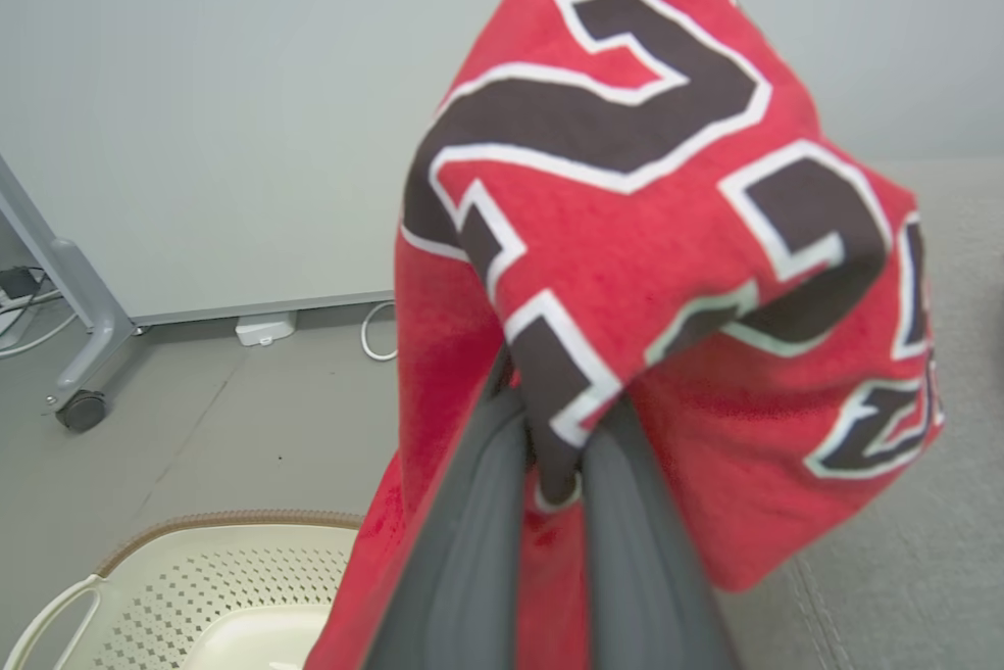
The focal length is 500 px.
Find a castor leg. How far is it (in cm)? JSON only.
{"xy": [79, 409], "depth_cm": 73.5}
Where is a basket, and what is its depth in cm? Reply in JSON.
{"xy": [207, 589], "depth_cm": 47.9}
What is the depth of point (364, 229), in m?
0.78
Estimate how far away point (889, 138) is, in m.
0.74
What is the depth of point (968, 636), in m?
0.17
